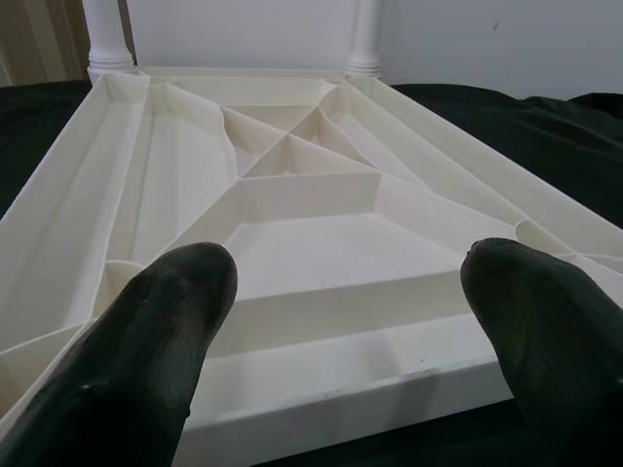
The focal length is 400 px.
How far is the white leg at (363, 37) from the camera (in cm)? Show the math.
Actual size ≈ 3.6 cm
Endpoints: (353, 37), (379, 38)
Apparent size = √((379 - 353)² + (38 - 37)²) = 26 px
Depth = focal length · actual size / apparent size = 400 · 3.6 / 26 = 55.4 cm
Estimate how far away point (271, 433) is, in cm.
12.7
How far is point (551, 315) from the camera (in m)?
0.070
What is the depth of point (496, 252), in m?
0.088
